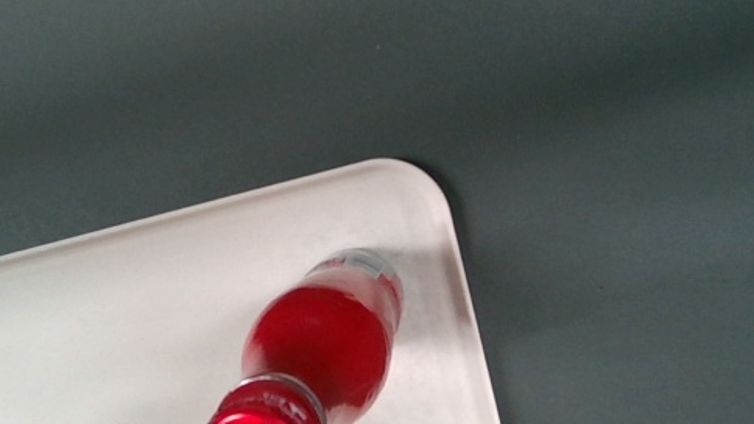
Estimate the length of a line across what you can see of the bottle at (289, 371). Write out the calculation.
Physical size: about 4.2 cm
Opposite edges: (245, 349), (365, 409)
Apparent size = sqrt((365 - 245)^2 + (409 - 349)^2) = 134 px
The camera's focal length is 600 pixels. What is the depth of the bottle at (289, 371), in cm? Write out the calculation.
Distance = focal length * physical size / apparent size = 600 * 4.2 / 134 = 18.8 cm
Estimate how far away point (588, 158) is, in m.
0.295
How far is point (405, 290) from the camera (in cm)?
30.7
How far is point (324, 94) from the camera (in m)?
0.303
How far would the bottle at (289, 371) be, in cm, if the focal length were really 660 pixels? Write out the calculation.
Distance = focal length * physical size / apparent size = 660 * 4.2 / 134 = 20.7 cm
